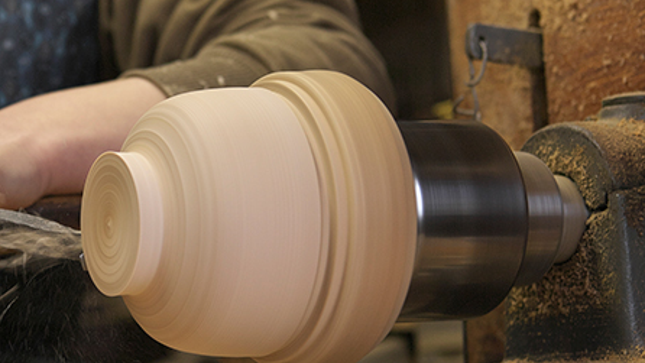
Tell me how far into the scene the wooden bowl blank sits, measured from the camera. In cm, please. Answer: 67.2 centimeters.
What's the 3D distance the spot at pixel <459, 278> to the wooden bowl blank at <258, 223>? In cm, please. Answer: 11.5 centimeters.
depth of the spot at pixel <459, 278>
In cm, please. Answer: 71.7 centimeters.
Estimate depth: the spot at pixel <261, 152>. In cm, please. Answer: 68.0 centimeters.
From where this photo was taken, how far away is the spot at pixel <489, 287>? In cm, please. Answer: 72.9 centimeters.
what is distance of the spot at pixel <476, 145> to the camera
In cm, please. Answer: 73.1 centimeters.
